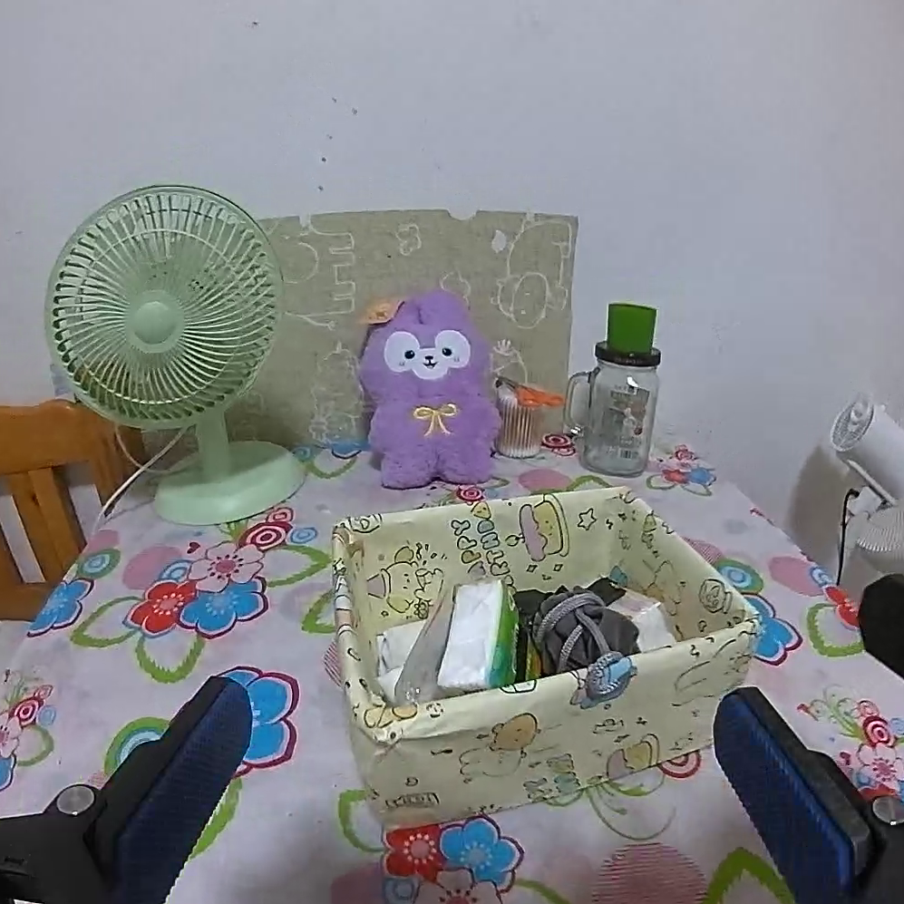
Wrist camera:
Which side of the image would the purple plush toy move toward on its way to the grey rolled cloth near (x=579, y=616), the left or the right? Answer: right
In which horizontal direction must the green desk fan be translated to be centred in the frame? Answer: right
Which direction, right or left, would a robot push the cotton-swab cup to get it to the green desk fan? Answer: left
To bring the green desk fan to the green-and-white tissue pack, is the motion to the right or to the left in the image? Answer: right
